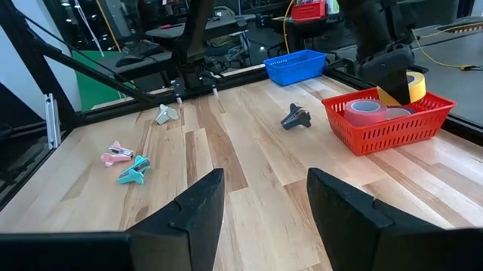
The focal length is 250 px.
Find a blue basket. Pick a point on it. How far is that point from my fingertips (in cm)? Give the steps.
Where the fingertips would meet: at (268, 177), depth ~ 10.9 cm
Blue basket: at (296, 67), depth ~ 66.0 cm
Ahead = object depth - fingertip depth = 66.0 - 10.9 = 55.1 cm
Right of the fingertips ~ 12.8 cm
Down from the fingertips ~ -20.4 cm
Total distance = sqrt(ahead**2 + right**2 + down**2) = sqrt(55.1**2 + 12.8**2 + (-20.4)**2) = 60.1 cm
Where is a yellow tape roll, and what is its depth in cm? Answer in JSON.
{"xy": [416, 81], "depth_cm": 34.1}
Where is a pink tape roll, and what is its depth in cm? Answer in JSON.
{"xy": [366, 111], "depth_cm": 36.5}
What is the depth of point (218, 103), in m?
0.656
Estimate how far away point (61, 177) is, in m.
0.468
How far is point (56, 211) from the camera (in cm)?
38.0
